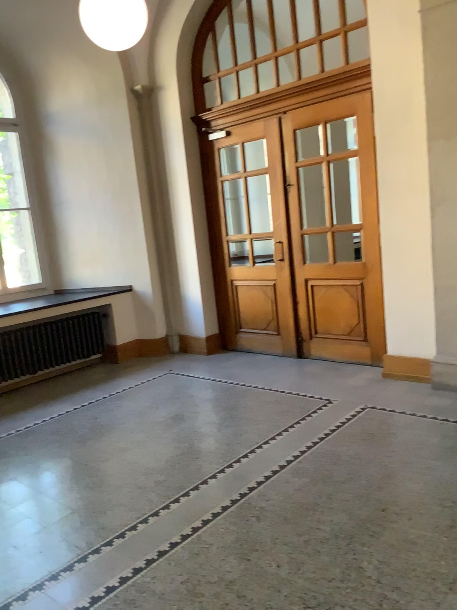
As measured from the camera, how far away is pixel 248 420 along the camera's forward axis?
424cm

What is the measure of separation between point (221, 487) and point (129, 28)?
327 centimetres

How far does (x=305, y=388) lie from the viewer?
4849 mm

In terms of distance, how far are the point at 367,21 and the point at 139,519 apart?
4.35 metres

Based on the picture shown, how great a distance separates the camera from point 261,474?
10.9 ft

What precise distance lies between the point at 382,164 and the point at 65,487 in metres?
3.64

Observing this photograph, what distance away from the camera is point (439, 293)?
14.6ft

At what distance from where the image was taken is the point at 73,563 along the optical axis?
262 cm

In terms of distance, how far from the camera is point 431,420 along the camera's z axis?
3835 mm

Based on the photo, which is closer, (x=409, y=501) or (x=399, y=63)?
(x=409, y=501)

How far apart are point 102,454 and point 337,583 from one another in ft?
6.84

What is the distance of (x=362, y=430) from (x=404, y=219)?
1.90m

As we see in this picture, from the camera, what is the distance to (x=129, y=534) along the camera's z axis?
9.25 feet

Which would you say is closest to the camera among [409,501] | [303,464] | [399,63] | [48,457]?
[409,501]

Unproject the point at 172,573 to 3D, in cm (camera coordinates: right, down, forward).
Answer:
(-26, 125, 247)

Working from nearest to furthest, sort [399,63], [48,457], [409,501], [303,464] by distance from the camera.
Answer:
[409,501]
[303,464]
[48,457]
[399,63]

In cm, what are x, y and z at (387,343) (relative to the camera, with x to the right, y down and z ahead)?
(148, 36, 490)

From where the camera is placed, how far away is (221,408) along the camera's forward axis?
4588 mm

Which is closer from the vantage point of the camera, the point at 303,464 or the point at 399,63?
the point at 303,464

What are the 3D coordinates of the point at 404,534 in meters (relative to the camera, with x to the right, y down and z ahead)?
(0.86, 1.12, 2.59)

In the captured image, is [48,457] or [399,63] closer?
[48,457]

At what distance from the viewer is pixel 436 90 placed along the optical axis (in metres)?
4.12

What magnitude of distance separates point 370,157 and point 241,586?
3.85 m
